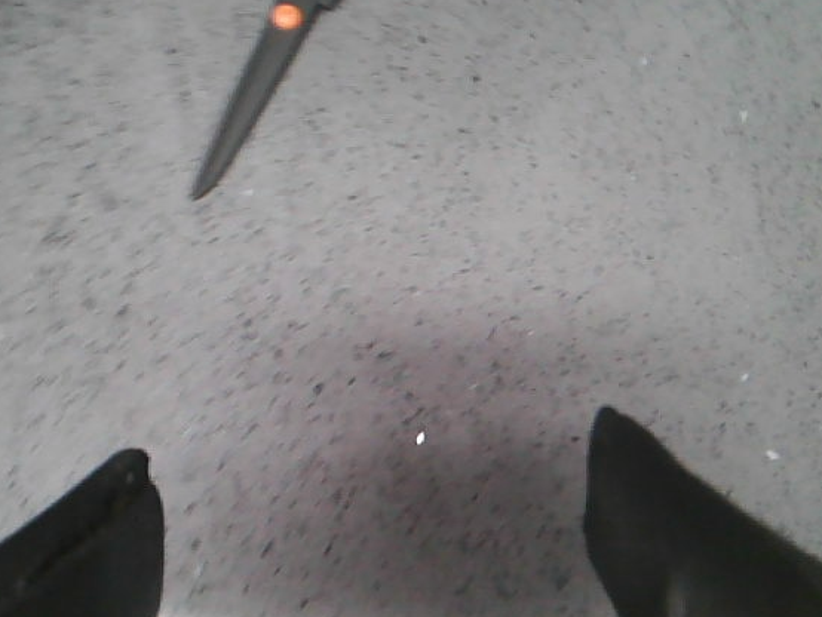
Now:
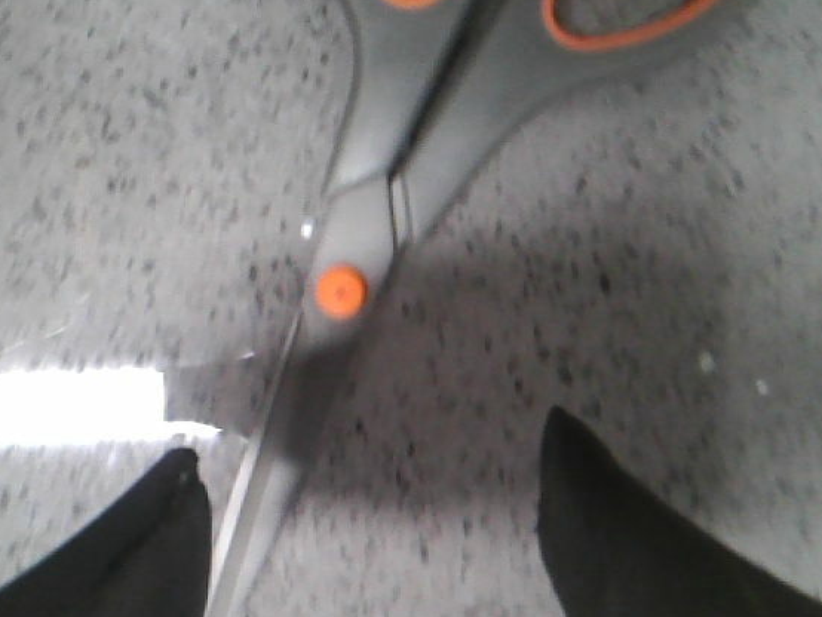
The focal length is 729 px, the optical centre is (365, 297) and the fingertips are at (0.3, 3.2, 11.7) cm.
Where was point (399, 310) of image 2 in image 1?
[318, 34]
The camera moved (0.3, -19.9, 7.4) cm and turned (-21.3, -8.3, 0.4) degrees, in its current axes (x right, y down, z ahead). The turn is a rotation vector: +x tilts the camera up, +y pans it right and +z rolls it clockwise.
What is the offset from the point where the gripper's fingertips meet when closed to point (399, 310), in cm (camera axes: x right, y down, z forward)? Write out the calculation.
In image 1: (318, 34)
Lens distortion: small
With the camera's turn undone = (318, 34) rotated by (21.3, 8.3, -0.4) degrees = (423, -341)
Shift in y = -341 - 310 = -651 px
Pixels from centre = -341 - 297 = -638 px
Depth = (focal length * move down - pixels from centre * move ahead) / shift = (729 * (-19.9) - (-638) * 7.4) / (-651) = (-14507.1 - (-4721.2)) / (-651) = -9785.9 / (-651) = 15.0 cm
Right of the camera = (x - centre x) * depth / focal length = (399 - 365) * 15.0 / 729 = 0.7 cm
Down from the camera = (y - centre y) * depth / focal length = (310 - 297) * 15.0 / 729 = 0.3 cm
From the fingertips = (right, down, depth) - fingertips = (0.7, 0.3, 15.0) - (0.3, 3.2, 11.7) = (0.4, -2.9, 3.3) cm
Between the fingers? no
